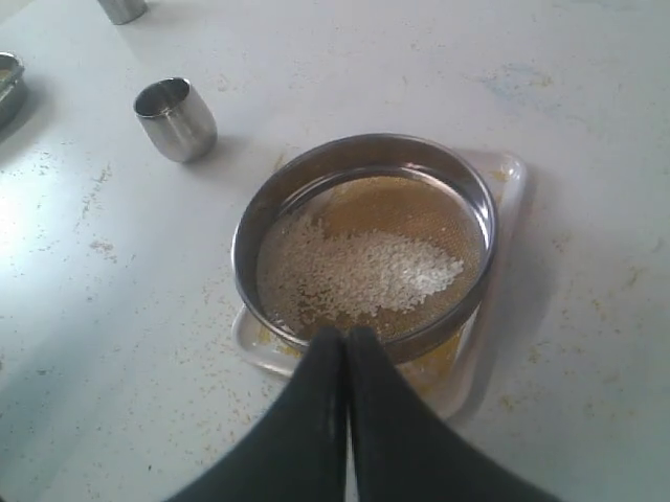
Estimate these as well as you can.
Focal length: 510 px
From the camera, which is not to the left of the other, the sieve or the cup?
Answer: the sieve
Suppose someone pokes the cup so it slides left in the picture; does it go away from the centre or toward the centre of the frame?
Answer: away from the centre
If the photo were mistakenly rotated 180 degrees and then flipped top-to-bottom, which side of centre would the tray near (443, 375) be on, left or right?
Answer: left
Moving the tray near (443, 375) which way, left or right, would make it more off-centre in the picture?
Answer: right
